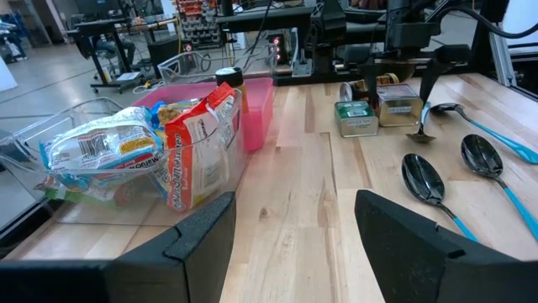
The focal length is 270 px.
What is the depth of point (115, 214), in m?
0.326
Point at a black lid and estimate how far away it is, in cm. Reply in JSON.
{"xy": [229, 75], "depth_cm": 44.5}
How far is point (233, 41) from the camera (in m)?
1.268
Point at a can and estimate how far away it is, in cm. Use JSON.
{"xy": [357, 121], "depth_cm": 42.8}
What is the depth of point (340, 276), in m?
0.235
